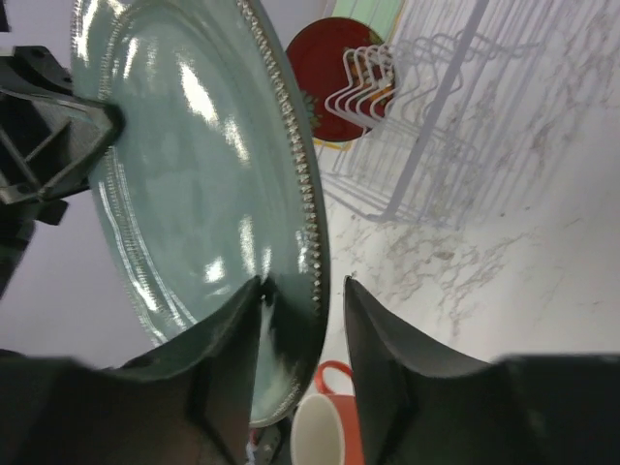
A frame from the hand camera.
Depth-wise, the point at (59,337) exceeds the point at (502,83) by 425 millimetres.
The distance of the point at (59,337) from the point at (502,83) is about 916 millimetres.
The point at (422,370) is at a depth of 62 millimetres.
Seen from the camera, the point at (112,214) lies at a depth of 252 millimetres.
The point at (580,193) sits 286 millimetres from the camera.
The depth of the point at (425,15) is 511 millimetres.
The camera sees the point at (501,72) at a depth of 378 millimetres.
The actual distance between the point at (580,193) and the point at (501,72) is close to 161 millimetres.
